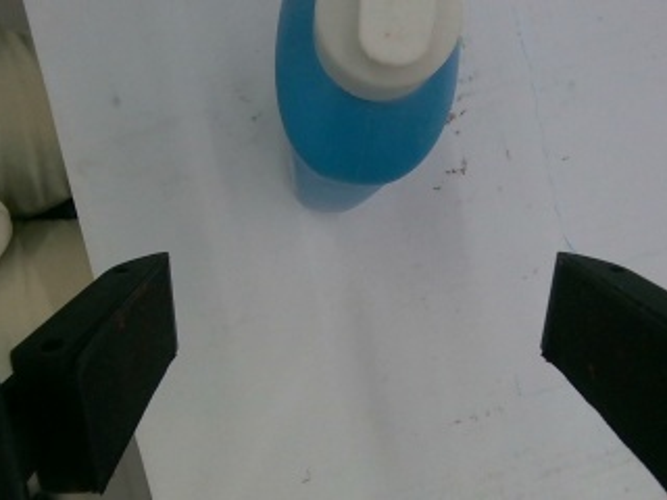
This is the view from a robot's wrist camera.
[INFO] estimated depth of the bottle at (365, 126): 12 centimetres.
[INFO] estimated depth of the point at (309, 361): 29 centimetres.
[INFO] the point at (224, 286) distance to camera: 28 centimetres.
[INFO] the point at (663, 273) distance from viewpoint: 31 centimetres.
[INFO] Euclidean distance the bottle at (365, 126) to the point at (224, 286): 19 centimetres.
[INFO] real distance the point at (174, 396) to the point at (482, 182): 24 centimetres.
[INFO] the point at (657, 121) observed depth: 30 centimetres.
